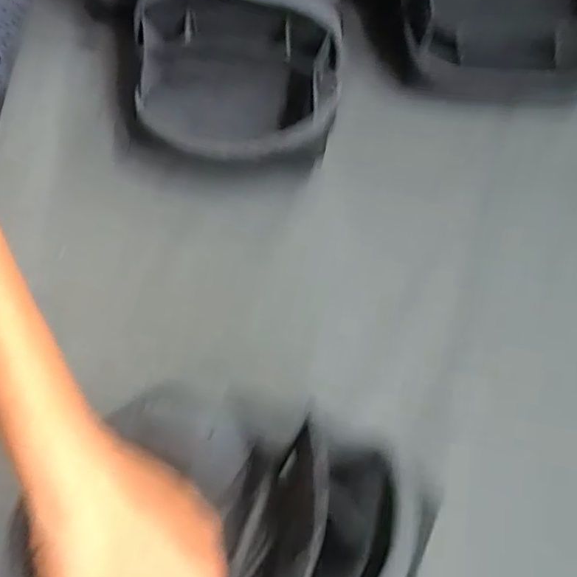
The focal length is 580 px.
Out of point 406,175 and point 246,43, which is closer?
point 246,43

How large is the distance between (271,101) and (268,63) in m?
0.03

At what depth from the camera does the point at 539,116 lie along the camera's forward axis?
1.788 ft

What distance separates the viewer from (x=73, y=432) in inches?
8.99

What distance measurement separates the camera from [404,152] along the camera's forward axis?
0.57 m

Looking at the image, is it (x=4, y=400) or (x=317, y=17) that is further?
(x=317, y=17)

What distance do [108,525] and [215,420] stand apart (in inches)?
3.29

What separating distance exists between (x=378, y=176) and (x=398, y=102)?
77mm

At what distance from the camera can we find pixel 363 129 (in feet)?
1.84

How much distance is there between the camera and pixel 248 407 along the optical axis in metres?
0.30

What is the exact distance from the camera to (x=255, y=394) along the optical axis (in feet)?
0.99

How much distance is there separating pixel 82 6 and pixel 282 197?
0.31 m

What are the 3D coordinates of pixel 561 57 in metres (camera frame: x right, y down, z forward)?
(0.232, -0.201, 0.516)

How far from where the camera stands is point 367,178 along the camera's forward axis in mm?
590

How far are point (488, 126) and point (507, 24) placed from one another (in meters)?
0.09

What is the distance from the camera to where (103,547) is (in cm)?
21.9

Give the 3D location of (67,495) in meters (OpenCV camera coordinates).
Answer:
(-0.081, 0.074, 0.219)

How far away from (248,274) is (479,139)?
0.27 meters

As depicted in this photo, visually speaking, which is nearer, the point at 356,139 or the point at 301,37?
the point at 301,37

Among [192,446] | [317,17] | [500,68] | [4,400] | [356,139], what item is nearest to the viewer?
[4,400]

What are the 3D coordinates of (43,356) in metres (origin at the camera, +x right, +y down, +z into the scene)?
(-0.100, 0.027, 0.233)

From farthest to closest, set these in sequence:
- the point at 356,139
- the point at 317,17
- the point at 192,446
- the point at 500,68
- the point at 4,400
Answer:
the point at 356,139 > the point at 500,68 > the point at 317,17 > the point at 192,446 > the point at 4,400

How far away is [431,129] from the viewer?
0.56 meters
